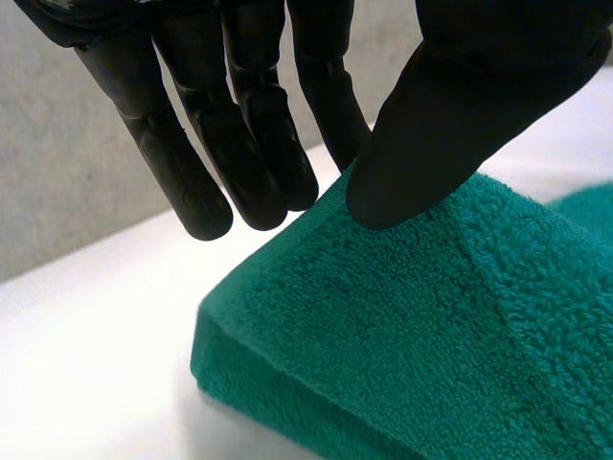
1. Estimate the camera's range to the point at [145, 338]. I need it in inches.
13.0 in.
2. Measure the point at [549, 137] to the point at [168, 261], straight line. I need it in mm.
493 mm.
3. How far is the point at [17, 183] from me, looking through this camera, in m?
0.547 m.
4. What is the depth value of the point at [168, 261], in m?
0.467 m.
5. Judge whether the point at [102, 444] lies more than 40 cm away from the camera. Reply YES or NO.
NO.
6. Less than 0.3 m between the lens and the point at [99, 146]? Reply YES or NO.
NO.
